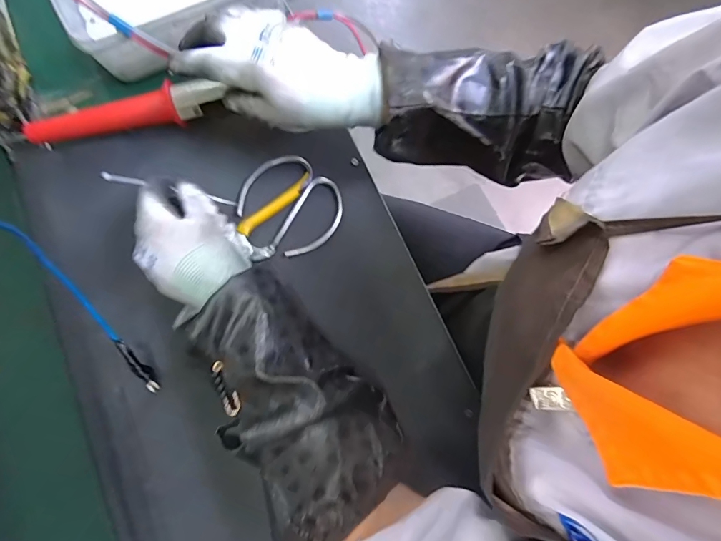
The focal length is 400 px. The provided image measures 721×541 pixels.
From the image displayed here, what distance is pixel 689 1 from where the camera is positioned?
4.398 ft

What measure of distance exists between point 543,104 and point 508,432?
259 mm

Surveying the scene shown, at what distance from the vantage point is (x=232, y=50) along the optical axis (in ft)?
1.014

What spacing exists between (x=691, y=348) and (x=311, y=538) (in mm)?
249

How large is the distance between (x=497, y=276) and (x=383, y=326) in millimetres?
152

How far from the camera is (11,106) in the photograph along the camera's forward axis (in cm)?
40.4

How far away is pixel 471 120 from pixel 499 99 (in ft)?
0.090

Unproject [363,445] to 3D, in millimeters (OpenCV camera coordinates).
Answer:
(2, 128, 294)

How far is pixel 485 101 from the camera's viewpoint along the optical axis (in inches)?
13.33

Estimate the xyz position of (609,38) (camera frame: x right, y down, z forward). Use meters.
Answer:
(0.858, -0.799, 1.383)

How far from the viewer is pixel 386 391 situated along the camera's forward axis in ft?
1.218

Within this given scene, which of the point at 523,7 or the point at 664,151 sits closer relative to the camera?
the point at 664,151

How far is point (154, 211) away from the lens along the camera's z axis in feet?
1.030

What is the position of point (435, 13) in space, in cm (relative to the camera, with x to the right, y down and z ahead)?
(26.6, -91.5, 142.9)

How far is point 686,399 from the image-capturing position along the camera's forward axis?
0.168 meters

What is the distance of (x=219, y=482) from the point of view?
35.9 cm

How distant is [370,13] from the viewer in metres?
1.340

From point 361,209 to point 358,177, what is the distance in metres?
0.035

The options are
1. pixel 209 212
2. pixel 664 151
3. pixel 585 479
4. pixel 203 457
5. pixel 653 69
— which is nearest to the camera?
pixel 585 479

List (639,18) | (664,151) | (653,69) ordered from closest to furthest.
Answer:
1. (664,151)
2. (653,69)
3. (639,18)

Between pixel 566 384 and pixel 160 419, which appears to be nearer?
pixel 566 384

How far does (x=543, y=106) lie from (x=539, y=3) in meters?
1.423
